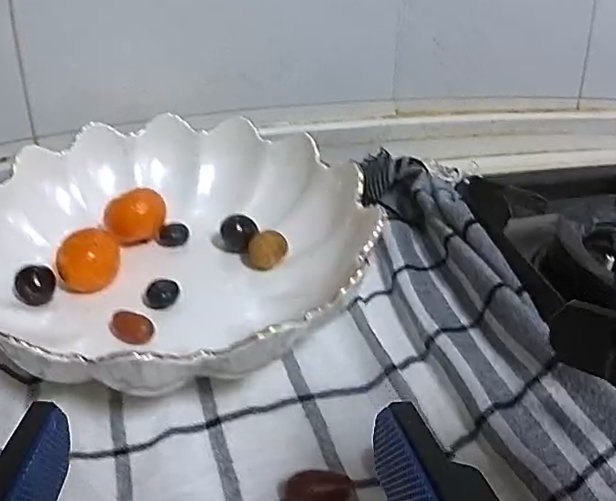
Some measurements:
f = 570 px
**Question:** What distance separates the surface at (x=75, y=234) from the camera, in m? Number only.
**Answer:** 0.353

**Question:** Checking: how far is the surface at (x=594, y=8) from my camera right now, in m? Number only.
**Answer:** 0.541

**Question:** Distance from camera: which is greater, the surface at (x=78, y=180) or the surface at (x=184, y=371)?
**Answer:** surface at (x=78, y=180)

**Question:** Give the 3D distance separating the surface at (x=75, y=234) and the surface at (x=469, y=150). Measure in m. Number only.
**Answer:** 0.407

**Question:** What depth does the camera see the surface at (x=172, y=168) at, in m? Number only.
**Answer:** 0.456

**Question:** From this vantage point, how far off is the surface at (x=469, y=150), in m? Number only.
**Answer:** 0.576

